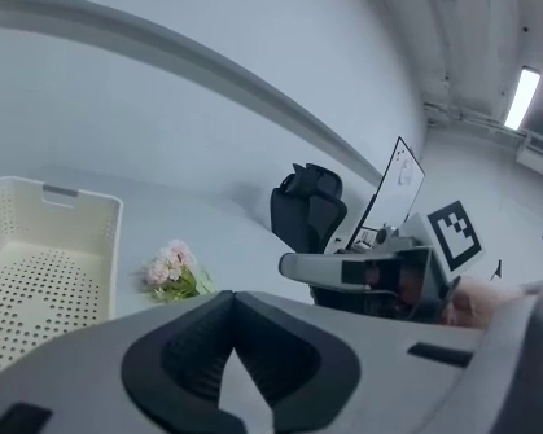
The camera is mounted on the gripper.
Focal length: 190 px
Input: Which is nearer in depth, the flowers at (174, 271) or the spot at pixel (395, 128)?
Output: The flowers at (174, 271)
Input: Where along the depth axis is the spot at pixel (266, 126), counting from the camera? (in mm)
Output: 1248 mm
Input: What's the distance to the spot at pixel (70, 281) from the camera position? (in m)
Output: 0.226 m
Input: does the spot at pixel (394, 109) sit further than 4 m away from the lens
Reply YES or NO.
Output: NO
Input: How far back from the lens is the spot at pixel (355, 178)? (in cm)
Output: 227.9 cm
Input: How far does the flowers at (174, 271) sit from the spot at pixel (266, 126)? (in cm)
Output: 117.5 cm
